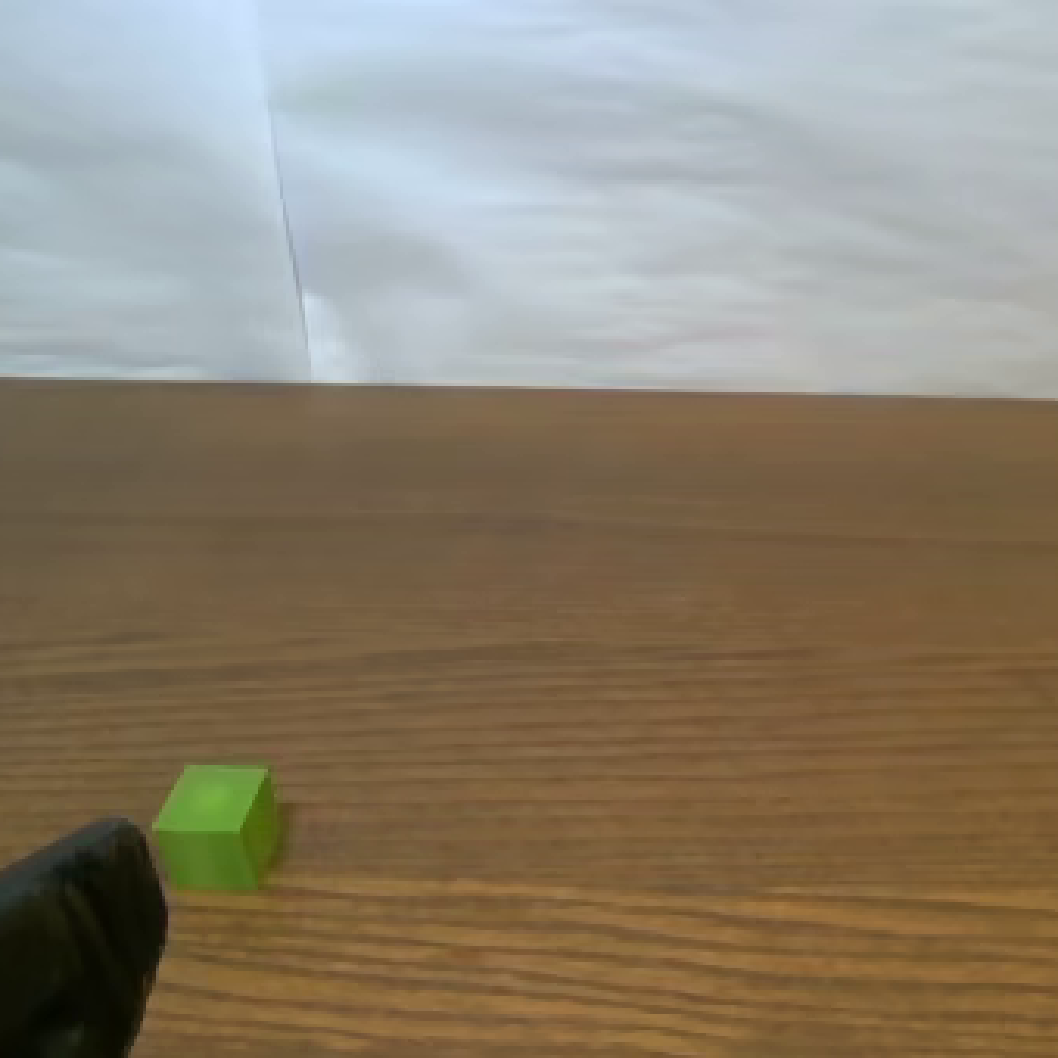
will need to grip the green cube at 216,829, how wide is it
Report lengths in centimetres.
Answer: Roughly 3.7 centimeters.
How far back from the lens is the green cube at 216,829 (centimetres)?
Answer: Roughly 30.2 centimeters.
